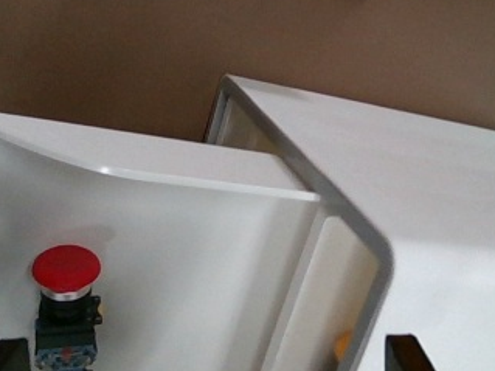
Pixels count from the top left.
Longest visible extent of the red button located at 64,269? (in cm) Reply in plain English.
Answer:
The physical length of the red button located at 64,269 comes to roughly 4.0 centimetres.
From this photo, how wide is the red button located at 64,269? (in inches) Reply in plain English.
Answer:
The red button located at 64,269 has a width of 1.1 inches.
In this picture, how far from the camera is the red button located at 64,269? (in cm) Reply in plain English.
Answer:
The red button located at 64,269 lies at roughly 36.0 centimetres from the camera.
